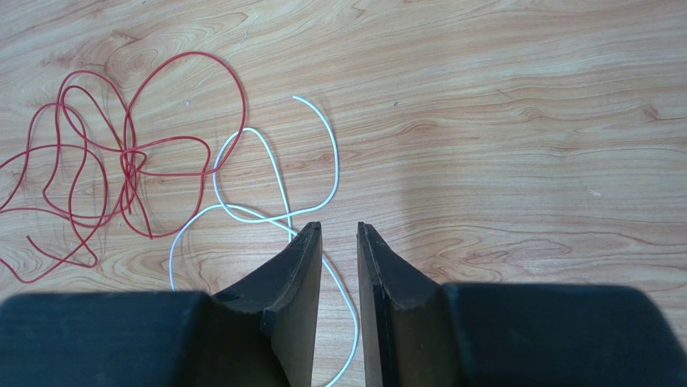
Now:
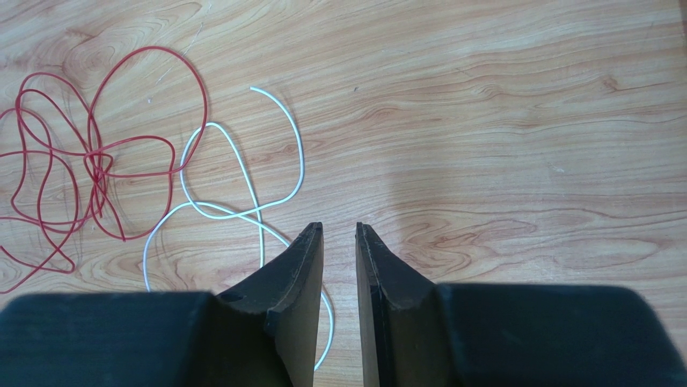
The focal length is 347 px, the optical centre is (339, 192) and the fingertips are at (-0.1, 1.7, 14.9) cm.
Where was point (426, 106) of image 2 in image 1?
[465, 124]
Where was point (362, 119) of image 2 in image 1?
[400, 133]
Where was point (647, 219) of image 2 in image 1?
[684, 248]
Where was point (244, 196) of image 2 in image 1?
[276, 201]
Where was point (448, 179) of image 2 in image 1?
[483, 196]
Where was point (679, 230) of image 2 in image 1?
out of view
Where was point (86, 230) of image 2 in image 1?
[112, 226]
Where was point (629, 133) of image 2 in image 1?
[669, 162]
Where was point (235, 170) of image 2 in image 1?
[269, 175]
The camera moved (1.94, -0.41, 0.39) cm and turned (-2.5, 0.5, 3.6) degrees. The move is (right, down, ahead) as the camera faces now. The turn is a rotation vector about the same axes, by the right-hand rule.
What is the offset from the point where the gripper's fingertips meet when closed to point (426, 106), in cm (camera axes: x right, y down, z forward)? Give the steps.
In image 1: (465, 124)
Lens distortion: small
With the camera's turn undone = (465, 124) rotated by (2.5, -0.5, -3.6) degrees = (458, 101)
Shift in x = 458 - 426 = 32 px
Pixels from centre = 458 - 339 = 119 px
Depth = (focal length * move right - pixels from centre * move ahead) / shift = (347 * 1.94 - 119 * 0.39) / 32 = (673.18 - 46.41) / 32 = 626.77 / 32 = 19.6 cm
Right of the camera = (x - centre x) * depth / focal length = (426 - 339) * 19.6 / 347 = 4.9 cm
Down from the camera = (y - centre y) * depth / focal length = (106 - 192) * 19.6 / 347 = -4.9 cm
From the fingertips = (right, down, depth) - fingertips = (4.9, -4.9, 19.6) - (-0.1, 1.7, 14.9) = (5.0, -6.6, 4.7) cm
Would closing now pinch that exact spot? no
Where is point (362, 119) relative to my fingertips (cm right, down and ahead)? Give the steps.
In image 1: (400, 133)
Lens distortion: small
With the camera's turn undone = (400, 133) rotated by (2.5, -0.5, -3.6) degrees = (393, 114)
Shift in x = 393 - 362 = 31 px
Pixels from centre = 393 - 339 = 54 px
Depth = (focal length * move right - pixels from centre * move ahead) / shift = (347 * 1.94 - 54 * 0.39) / 31 = (673.18 - 21.06) / 31 = 652.12 / 31 = 21.0 cm
Right of the camera = (x - centre x) * depth / focal length = (362 - 339) * 21.0 / 347 = 1.4 cm
Down from the camera = (y - centre y) * depth / focal length = (119 - 192) * 21.0 / 347 = -4.4 cm
From the fingertips = (right, down, depth) - fingertips = (1.4, -4.4, 21.0) - (-0.1, 1.7, 14.9) = (1.5, -6.1, 6.1) cm
Would closing now pinch that exact spot? no
